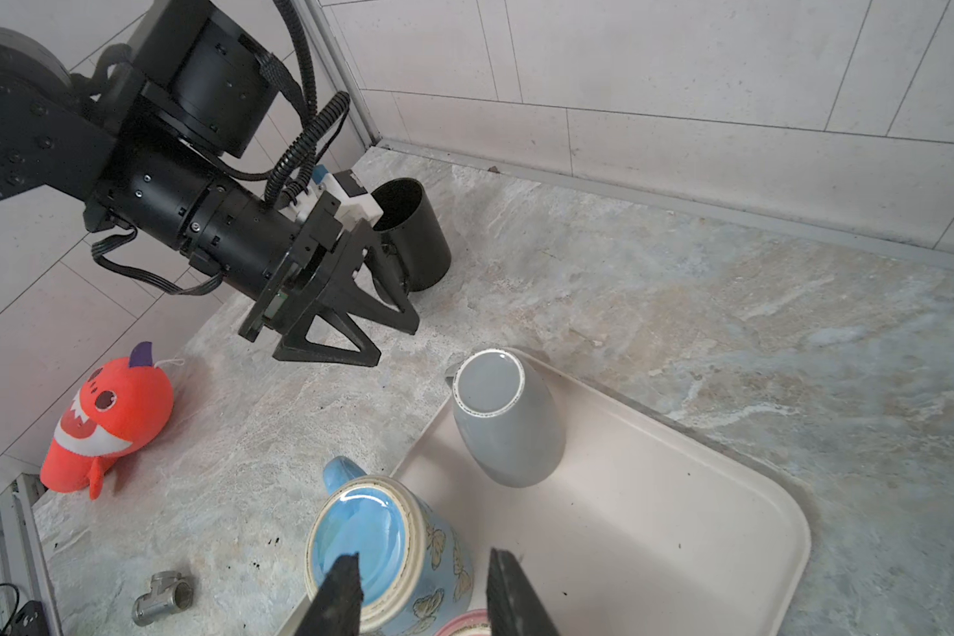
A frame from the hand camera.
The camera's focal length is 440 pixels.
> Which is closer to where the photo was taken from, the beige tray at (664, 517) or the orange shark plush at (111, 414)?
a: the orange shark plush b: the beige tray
b
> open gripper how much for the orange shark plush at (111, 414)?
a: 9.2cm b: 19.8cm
a
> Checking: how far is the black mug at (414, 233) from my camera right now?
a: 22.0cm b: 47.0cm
b
